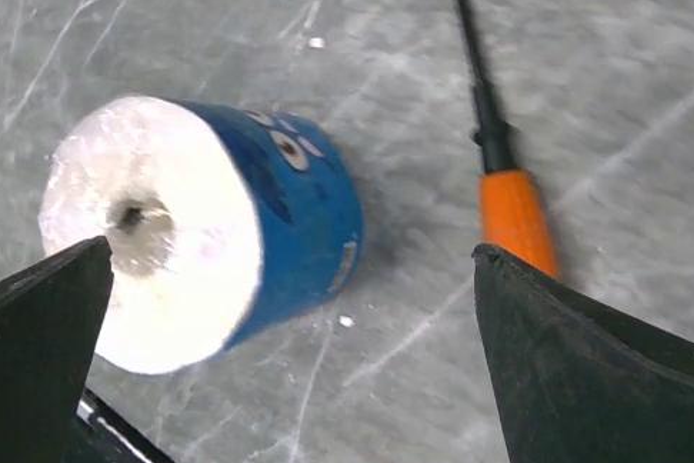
Operator: Is the arm lined up on the screwdriver, give or take 0.05 m?
1. Yes 2. No
Robot: 2. No
Operator: How far forward, along the gripper's axis, is the screwdriver from the tips of the jaws?
1. 0.71 m 2. 0.15 m 3. 0.07 m 4. 0.33 m
Robot: 3. 0.07 m
